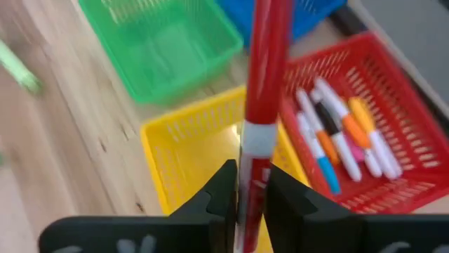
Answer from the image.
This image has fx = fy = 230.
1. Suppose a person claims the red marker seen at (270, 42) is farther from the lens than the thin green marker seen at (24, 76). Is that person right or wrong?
Wrong.
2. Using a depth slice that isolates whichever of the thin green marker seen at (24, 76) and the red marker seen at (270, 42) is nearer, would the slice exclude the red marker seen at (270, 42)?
No.
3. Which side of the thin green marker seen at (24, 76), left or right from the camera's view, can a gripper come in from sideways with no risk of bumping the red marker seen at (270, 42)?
Left.
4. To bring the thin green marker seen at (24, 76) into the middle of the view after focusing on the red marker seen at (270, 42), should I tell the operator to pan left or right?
Left.
